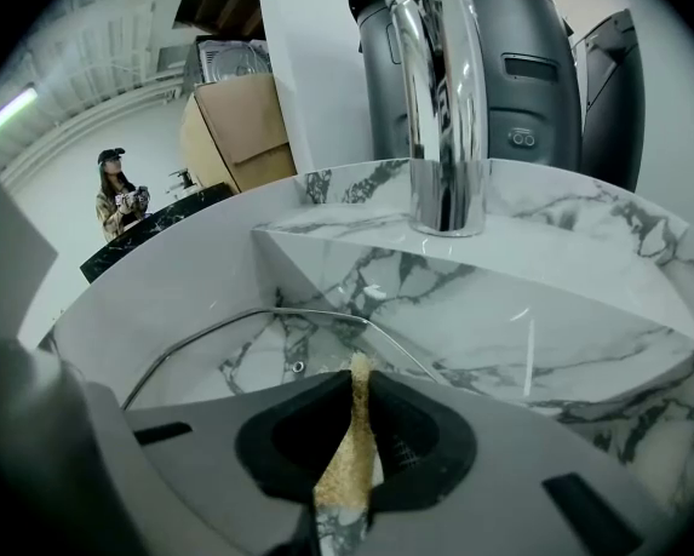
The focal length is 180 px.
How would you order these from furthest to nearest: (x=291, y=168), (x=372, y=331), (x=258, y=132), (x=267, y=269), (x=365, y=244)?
1. (x=291, y=168)
2. (x=258, y=132)
3. (x=267, y=269)
4. (x=372, y=331)
5. (x=365, y=244)

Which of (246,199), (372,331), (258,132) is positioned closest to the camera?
(372,331)

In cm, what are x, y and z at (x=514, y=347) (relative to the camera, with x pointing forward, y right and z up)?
(7.2, 8.9, -3.7)

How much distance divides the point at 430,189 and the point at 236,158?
563 millimetres

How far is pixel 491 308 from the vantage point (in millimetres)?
72

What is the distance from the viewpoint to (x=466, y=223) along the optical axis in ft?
0.288

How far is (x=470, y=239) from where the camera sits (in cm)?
8.6

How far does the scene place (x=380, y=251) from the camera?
9.9cm

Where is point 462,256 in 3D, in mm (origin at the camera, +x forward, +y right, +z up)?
(76, 54, 10)

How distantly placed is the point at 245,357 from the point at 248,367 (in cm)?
1.8

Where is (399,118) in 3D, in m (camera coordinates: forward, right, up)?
(0.354, 0.120, 0.392)

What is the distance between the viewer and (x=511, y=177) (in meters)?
0.087

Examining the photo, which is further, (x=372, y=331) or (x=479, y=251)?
(x=372, y=331)

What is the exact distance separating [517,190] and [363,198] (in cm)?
13.3

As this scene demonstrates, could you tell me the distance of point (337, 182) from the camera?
18.5 centimetres

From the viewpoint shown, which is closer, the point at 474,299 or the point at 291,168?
the point at 474,299

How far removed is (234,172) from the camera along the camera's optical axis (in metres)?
0.458

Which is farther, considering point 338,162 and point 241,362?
point 338,162

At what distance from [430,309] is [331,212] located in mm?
129

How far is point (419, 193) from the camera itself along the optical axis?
0.315ft

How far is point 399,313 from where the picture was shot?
118 mm

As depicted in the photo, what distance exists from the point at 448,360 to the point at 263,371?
19.0 centimetres
